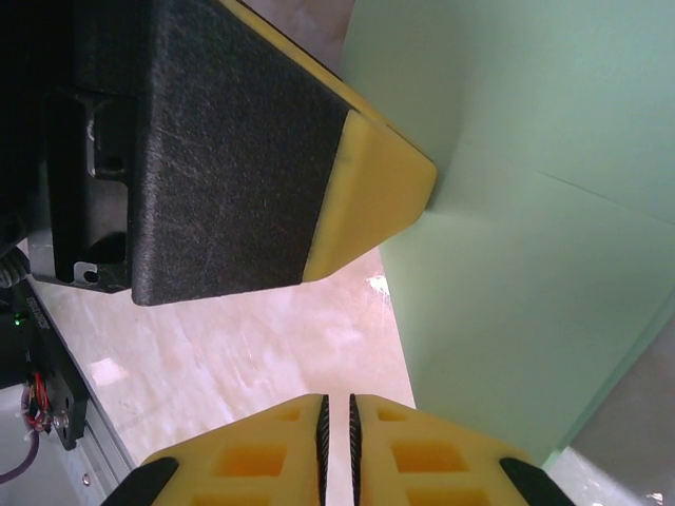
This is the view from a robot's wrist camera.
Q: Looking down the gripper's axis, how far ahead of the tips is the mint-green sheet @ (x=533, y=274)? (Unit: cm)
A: 1.4 centimetres
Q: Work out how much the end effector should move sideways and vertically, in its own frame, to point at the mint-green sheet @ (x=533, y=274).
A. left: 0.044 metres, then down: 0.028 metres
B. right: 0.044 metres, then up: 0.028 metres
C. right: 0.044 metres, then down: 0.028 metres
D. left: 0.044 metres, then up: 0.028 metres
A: B. right: 0.044 metres, then up: 0.028 metres
